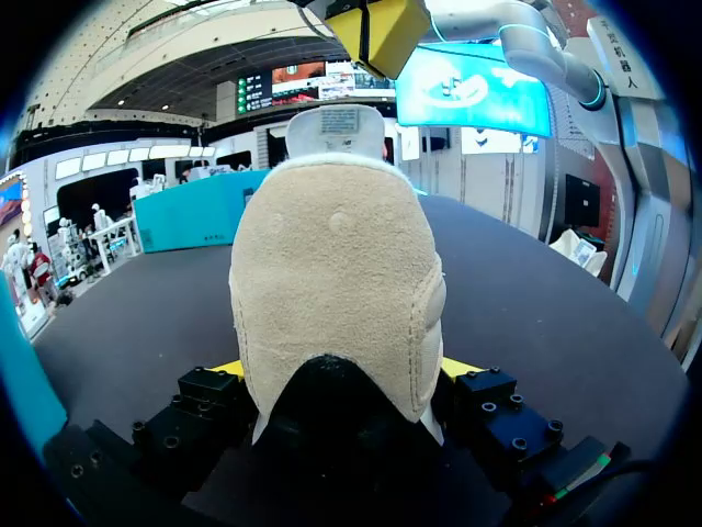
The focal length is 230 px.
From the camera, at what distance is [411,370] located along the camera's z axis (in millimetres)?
61

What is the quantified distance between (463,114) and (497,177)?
9.524 ft

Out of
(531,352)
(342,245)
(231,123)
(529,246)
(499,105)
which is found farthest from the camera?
(231,123)

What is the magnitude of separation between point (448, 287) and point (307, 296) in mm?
211

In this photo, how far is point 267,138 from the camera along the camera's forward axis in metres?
6.005

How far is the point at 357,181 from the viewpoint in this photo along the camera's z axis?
61mm

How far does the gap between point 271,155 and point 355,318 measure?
750.9 cm

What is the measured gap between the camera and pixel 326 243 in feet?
0.200

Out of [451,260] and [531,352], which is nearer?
[531,352]

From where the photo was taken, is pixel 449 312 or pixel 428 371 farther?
pixel 449 312

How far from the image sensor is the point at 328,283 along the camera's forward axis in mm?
61

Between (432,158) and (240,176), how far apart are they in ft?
19.269

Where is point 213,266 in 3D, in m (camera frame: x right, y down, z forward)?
(-0.211, -0.004, 0.319)

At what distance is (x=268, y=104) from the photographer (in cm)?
521.0

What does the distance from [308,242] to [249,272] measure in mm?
20

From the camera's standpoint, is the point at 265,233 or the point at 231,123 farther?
the point at 231,123

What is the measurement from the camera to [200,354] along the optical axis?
0.151 meters

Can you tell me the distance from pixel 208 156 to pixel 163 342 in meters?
8.119

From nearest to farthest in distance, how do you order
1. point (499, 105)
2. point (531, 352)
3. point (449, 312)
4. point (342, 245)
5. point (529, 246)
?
point (342, 245) → point (531, 352) → point (449, 312) → point (529, 246) → point (499, 105)

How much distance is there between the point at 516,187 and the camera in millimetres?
2762

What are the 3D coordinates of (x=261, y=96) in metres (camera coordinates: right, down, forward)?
(-2.565, -5.095, 5.085)

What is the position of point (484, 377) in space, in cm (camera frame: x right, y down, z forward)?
(4.9, 3.9, 6.7)

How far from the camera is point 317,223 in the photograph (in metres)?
0.061
